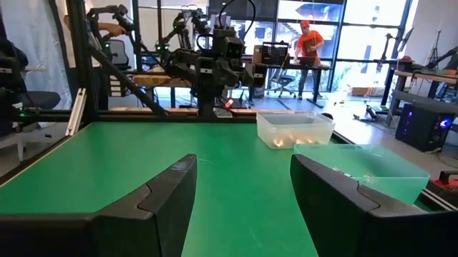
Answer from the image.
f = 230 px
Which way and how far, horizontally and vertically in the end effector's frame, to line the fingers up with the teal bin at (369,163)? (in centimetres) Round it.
27 right / 17 down

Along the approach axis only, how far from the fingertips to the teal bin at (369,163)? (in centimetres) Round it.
31

